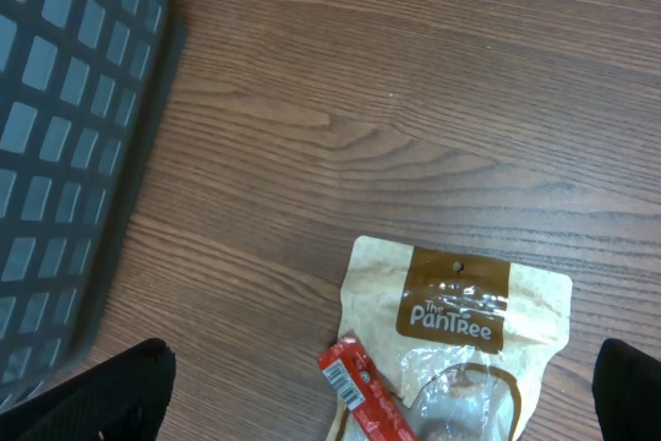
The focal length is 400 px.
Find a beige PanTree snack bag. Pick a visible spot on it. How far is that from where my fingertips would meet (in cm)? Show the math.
Where the fingertips would meet: pixel (373, 362), depth ≈ 9.5 cm
Beige PanTree snack bag: pixel (455, 317), depth ≈ 27.5 cm
Ahead = object depth − fingertip depth = 27.5 − 9.5 = 18.0 cm
Right of the fingertips ≈ 5.5 cm
Down from the fingertips ≈ 3.3 cm
Total distance = √(ahead² + right² + down²) = √(18.0² + 5.5² + 3.3²) = 19.1 cm
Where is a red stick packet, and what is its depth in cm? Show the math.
Location: (347, 366)
Edge pixels: (349, 409), (383, 386)
Size in pixels = √((383 − 349)² + (409 − 386)²) = 41 px
Actual size ≈ 2.8 cm
Distance = focal length × actual size ÷ size in pixels = 400 × 2.8 ÷ 41 = 27.3 cm
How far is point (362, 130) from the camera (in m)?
0.31
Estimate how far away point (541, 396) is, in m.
0.27
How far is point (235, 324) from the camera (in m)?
0.31
